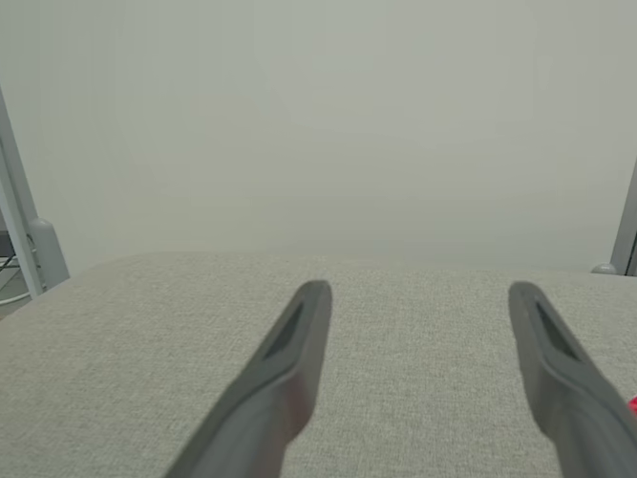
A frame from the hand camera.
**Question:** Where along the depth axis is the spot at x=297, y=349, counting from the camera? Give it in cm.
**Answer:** 8.7

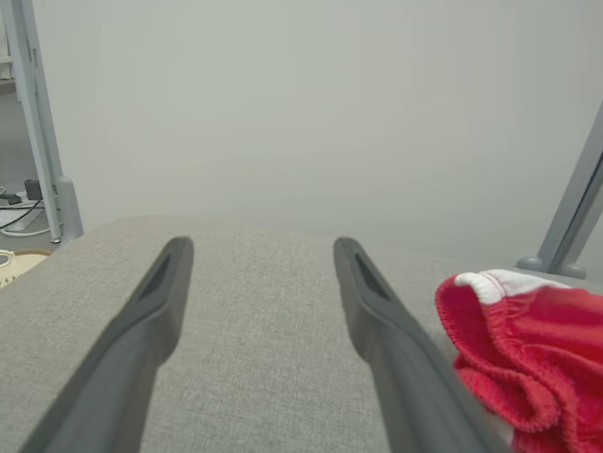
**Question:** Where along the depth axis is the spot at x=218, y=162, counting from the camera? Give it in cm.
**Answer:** 73.5

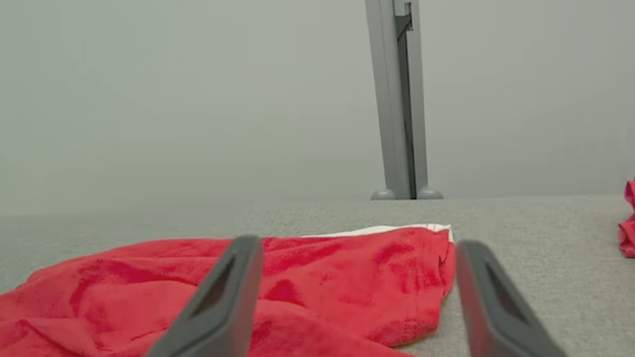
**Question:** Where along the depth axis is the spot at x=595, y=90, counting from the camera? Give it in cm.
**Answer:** 62.7

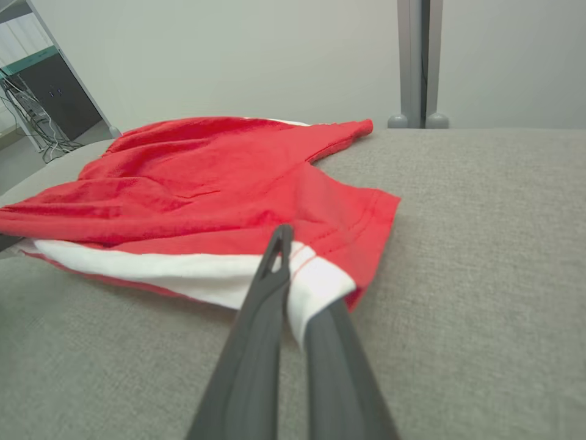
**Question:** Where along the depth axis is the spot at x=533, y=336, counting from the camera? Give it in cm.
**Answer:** 13.2

